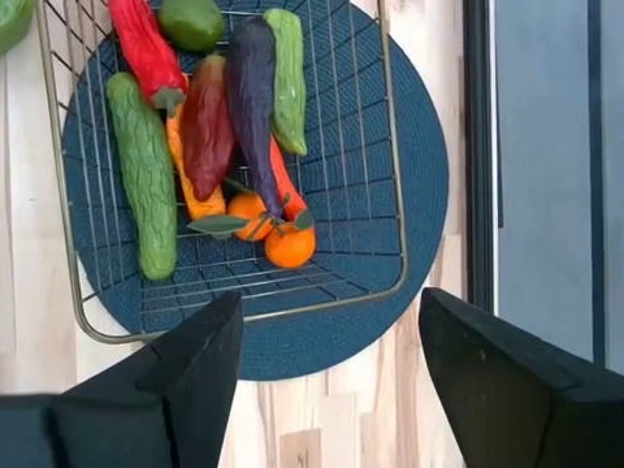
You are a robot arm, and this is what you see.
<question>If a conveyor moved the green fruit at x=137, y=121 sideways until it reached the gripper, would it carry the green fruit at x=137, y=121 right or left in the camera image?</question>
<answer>right</answer>
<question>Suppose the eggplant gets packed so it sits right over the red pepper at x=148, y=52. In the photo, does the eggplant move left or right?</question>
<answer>left</answer>
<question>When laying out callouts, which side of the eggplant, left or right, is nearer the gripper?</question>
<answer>right</answer>
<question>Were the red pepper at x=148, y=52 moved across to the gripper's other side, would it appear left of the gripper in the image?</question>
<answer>no</answer>
